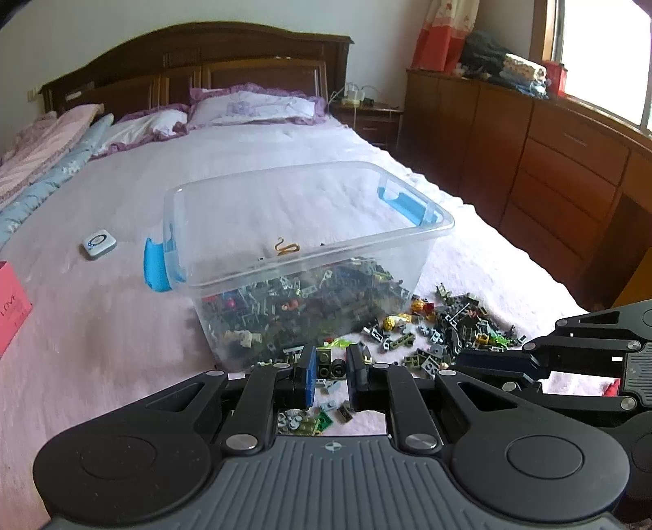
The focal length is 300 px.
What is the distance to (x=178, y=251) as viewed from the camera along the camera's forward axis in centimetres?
21.7

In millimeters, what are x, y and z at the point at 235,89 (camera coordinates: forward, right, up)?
(1426, -555, 1079)

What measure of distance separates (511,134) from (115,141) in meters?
1.903

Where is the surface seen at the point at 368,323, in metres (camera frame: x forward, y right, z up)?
(0.344, 0.041, -0.049)

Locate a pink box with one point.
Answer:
(10, 309)

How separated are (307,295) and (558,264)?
1259 mm

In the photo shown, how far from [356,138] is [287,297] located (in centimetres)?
105.7

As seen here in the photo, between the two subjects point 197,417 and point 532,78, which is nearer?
point 197,417

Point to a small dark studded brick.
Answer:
[330,365]

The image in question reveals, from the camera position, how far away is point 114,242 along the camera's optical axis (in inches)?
17.64

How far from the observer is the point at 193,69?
4.366 feet

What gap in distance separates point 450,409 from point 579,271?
1304 millimetres

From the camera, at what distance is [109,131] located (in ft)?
3.731

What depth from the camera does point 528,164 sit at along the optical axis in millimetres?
1096

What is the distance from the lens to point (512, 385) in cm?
12.5

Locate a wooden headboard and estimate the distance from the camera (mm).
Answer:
(195, 69), 1336 mm

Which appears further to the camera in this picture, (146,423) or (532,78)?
(532,78)

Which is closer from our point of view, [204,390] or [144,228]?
[204,390]

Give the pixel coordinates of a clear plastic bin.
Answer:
[309, 250]

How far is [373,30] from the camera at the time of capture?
152.9cm

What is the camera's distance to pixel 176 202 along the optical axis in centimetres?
29.0
